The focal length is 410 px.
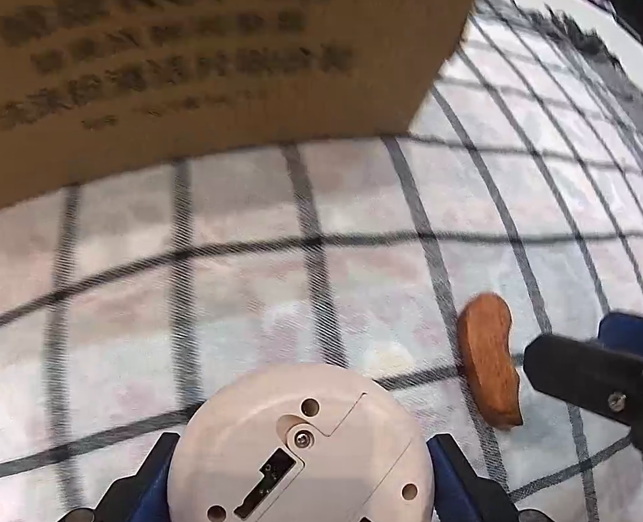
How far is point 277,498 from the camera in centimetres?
7.8

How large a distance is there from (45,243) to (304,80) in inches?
4.92

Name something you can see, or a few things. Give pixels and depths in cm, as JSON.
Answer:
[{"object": "round white plastic toy", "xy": [297, 501], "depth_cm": 7.9}]

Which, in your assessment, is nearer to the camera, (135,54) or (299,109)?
(135,54)

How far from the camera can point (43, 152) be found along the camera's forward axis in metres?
0.131

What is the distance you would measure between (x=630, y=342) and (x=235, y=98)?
181mm

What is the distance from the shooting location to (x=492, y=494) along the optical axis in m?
0.076

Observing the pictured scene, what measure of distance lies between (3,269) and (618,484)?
30.7 centimetres

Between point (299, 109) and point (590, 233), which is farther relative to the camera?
point (590, 233)

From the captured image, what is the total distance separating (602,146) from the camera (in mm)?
261

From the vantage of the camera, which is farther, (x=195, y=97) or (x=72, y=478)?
(x=195, y=97)

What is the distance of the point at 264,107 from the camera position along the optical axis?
0.157 m

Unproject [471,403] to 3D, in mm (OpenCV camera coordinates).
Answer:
(60, 54, 145)

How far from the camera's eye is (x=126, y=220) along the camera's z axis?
0.506 feet

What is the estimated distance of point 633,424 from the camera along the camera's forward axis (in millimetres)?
72

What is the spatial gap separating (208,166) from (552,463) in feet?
0.659

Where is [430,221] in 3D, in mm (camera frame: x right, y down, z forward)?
(50, -19, 181)

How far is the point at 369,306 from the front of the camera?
0.511ft
